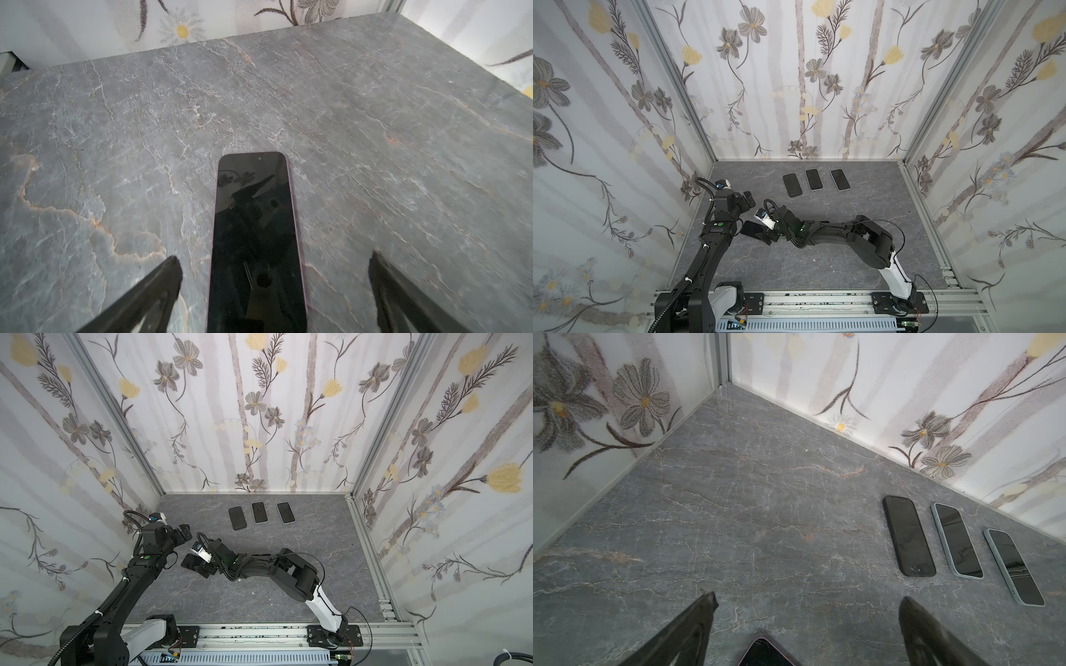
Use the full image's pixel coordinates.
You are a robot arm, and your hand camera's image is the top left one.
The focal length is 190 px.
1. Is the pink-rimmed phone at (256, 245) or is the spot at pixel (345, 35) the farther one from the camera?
The spot at pixel (345, 35) is further.
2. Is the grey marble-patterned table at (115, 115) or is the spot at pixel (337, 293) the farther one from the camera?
The grey marble-patterned table at (115, 115) is further.
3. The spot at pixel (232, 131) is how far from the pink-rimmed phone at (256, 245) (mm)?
The distance is about 124 mm.
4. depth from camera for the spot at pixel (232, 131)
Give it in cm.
The spot at pixel (232, 131) sits about 22.6 cm away.
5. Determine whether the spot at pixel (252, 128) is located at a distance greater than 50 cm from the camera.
No
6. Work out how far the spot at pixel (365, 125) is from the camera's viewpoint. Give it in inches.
About 9.6 in.
